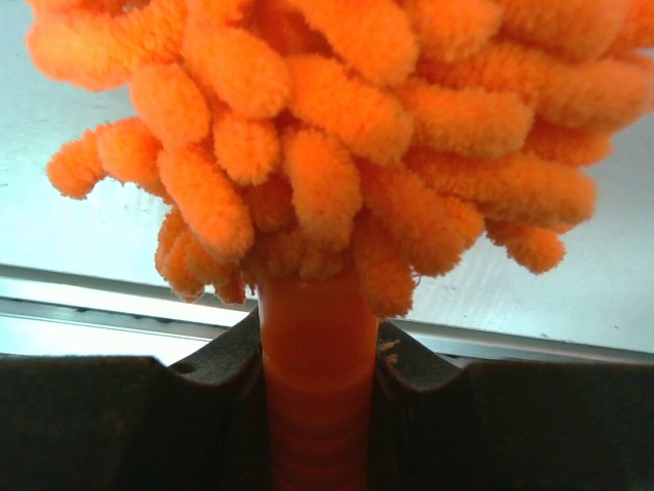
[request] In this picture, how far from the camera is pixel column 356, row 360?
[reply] It's roughly 79 millimetres from the lens.
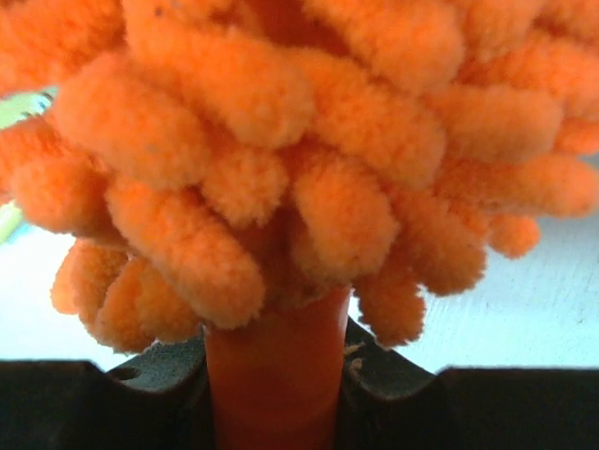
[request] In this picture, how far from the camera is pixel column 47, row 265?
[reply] It's roughly 191 millimetres from the lens.
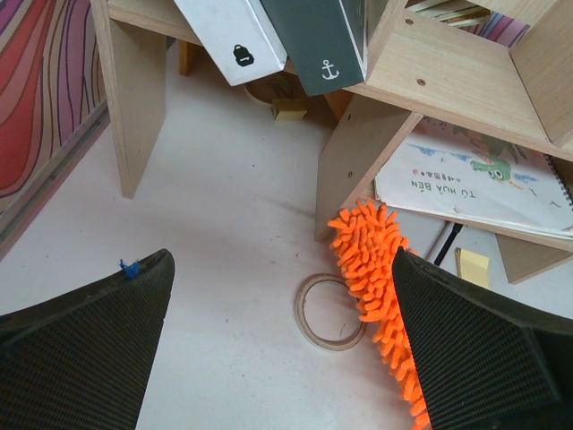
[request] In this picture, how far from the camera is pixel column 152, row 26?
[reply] It's roughly 237 millimetres from the lens.
